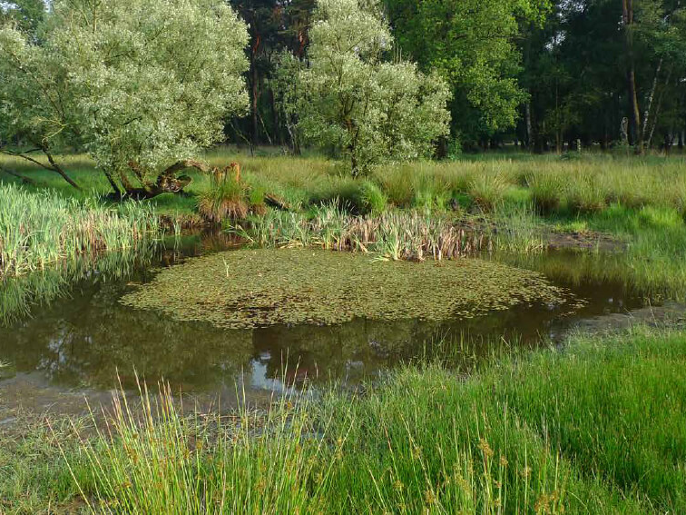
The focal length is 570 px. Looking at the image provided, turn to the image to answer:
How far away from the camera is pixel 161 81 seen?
644 inches

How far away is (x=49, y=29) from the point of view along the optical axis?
1822 centimetres

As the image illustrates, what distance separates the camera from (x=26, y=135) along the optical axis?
1678 cm

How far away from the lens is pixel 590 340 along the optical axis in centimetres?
589

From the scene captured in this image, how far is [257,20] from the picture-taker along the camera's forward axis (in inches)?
1556

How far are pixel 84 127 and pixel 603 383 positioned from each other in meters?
14.3

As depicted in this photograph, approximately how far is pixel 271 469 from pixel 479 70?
29.8m

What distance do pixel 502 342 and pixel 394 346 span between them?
1.17 meters

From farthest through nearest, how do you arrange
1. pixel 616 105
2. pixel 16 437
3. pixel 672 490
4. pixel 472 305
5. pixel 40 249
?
pixel 616 105 → pixel 40 249 → pixel 472 305 → pixel 16 437 → pixel 672 490

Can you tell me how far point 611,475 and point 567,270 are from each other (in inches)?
298

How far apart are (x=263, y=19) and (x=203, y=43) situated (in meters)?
22.3

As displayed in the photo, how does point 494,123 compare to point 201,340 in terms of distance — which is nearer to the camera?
point 201,340

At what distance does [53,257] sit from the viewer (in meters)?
10.6

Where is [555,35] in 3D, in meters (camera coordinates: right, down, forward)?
(16.22, -16.94, 44.59)

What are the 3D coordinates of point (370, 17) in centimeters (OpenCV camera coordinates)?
(80, -709, 1696)

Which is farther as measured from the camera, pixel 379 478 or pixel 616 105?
pixel 616 105

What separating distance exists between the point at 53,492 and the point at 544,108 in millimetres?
44214

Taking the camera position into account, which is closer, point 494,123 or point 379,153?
point 379,153

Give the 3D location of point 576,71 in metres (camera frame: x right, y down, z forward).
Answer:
(16.53, -13.21, 41.44)

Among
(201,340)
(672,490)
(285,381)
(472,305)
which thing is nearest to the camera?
(672,490)

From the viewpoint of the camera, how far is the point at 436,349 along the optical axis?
6168 mm

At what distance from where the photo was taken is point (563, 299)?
8.27 meters

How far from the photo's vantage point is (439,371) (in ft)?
16.1
